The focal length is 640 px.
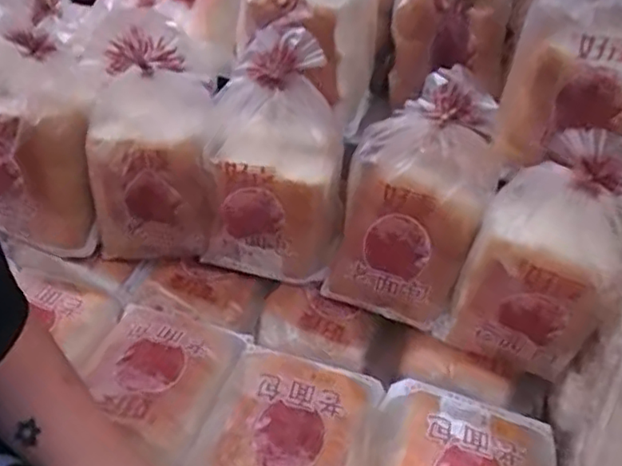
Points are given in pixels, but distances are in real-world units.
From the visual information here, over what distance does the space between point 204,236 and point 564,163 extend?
1.246 feet

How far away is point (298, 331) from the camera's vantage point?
2.206ft

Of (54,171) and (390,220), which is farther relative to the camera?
(54,171)

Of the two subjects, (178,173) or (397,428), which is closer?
(397,428)

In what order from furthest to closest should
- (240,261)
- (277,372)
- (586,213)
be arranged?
1. (240,261)
2. (277,372)
3. (586,213)

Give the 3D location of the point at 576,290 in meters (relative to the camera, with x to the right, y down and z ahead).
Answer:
(0.231, 0.050, 0.556)

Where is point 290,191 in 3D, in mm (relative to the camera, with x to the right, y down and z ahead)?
(-21, -41, 639)

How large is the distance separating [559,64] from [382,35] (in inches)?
8.54

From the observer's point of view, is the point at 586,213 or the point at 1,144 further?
the point at 1,144

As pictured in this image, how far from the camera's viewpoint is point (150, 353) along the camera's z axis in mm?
613

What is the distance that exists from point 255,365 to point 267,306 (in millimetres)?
91

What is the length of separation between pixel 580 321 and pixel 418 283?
0.157m

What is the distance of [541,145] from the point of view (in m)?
0.659

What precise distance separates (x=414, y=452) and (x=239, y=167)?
0.312 m

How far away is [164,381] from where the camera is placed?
0.590 meters

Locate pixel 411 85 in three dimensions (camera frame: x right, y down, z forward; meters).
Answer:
(0.118, -0.173, 0.747)

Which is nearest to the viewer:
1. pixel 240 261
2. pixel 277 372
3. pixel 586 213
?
pixel 586 213

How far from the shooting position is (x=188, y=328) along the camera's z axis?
2.179 ft

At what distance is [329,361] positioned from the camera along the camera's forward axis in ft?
2.149

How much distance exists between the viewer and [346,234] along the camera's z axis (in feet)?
2.161

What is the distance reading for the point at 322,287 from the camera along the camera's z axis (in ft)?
2.344

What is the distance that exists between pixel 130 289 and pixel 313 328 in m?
0.225

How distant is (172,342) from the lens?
638 mm
